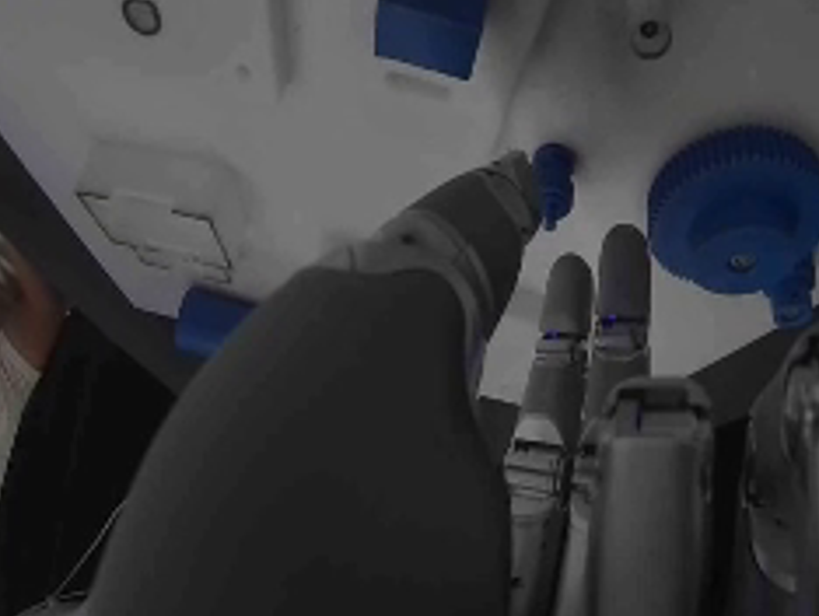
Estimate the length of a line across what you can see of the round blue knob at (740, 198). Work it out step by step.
Real size ~ 4.9 cm
Edges: (723, 295), (754, 122)
Size in the image = sqrt((754 - 723)**2 + (295 - 122)**2) = 176 px
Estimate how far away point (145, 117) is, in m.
0.149
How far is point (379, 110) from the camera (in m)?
0.127
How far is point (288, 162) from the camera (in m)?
0.164
